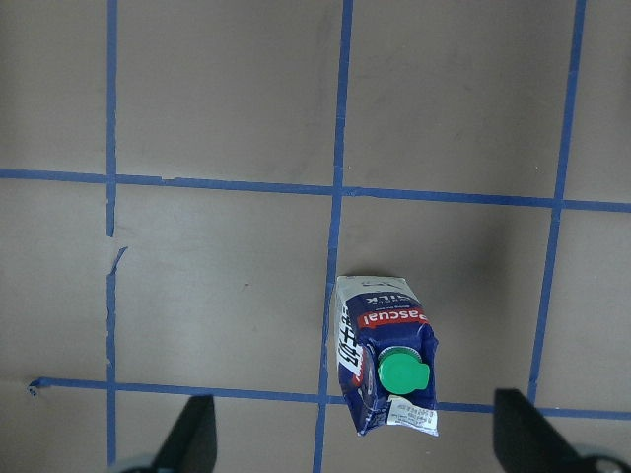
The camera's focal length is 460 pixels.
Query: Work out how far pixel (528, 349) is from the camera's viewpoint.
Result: 51.4 centimeters.
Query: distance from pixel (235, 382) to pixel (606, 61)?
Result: 52.7 centimeters.
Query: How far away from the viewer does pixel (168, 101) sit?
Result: 48.1 centimeters.
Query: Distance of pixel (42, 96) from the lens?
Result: 48.3 centimeters.
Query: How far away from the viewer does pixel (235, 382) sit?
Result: 52.6 centimeters.
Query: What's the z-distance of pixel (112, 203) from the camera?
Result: 49.9 centimeters.
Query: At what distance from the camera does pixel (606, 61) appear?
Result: 46.7 centimeters.
